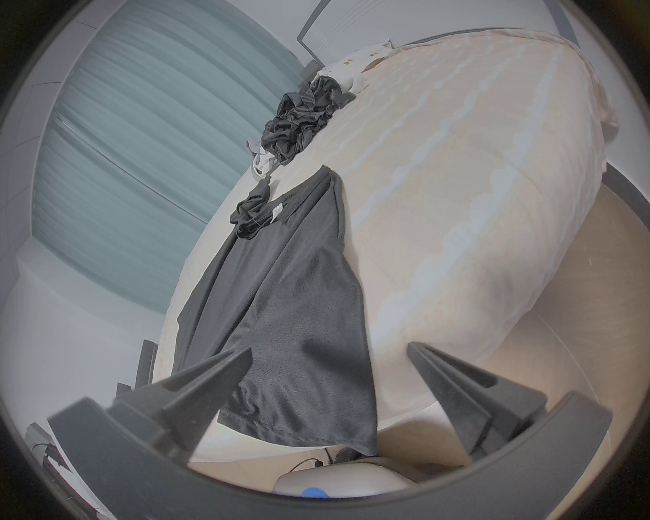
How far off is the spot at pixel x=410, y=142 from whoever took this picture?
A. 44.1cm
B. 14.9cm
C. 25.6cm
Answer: B
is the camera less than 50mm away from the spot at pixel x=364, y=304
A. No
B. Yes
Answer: A
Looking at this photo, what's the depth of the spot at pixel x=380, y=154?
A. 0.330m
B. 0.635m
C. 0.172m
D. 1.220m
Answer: C
